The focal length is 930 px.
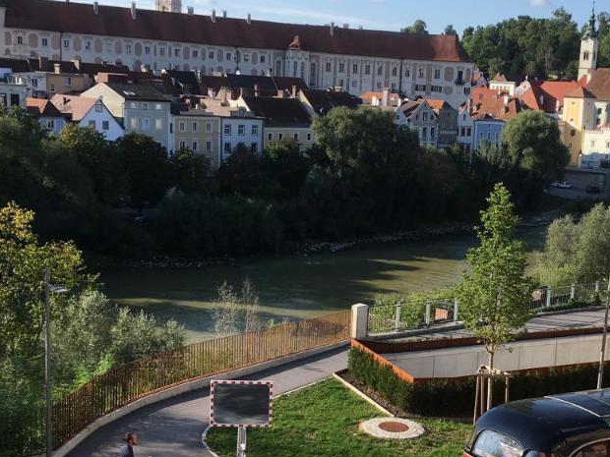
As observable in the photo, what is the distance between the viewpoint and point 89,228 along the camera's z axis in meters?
56.2

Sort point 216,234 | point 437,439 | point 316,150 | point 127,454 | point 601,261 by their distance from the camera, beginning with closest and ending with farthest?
point 127,454
point 437,439
point 601,261
point 216,234
point 316,150

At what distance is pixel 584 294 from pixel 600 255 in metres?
11.6

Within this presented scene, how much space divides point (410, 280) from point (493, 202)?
119 feet

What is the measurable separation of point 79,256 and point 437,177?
5468 cm

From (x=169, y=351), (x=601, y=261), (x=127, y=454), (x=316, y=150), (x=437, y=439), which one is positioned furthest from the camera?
(x=316, y=150)

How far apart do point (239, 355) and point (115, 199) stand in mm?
42342

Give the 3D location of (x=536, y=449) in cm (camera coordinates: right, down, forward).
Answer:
(269, 257, 1050)

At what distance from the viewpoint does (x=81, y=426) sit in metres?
14.9

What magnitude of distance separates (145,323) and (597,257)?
22.8 metres

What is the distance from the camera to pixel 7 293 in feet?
56.8

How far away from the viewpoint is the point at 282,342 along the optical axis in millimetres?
20778

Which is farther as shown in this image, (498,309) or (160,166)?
(160,166)

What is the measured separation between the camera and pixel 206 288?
5014 centimetres

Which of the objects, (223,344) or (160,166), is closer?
(223,344)

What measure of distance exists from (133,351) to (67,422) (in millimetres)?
8152

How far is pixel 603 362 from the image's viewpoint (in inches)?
699

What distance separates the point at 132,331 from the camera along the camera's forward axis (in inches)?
949

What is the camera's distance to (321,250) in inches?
2536

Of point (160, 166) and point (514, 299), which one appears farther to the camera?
point (160, 166)

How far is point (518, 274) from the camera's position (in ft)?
53.7

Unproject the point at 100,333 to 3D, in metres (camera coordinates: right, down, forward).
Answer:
(-5.24, 2.73, 24.47)

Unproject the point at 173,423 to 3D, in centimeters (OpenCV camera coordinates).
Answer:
(-222, 332, 1591)
